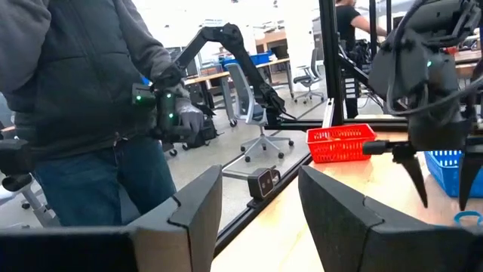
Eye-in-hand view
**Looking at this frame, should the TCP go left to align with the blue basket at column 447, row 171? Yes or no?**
no

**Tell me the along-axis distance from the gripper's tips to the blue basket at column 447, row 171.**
The blue basket at column 447, row 171: 23.4 cm.

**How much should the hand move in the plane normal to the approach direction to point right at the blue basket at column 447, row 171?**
Shift 30.6 cm to the right and 12.9 cm down.

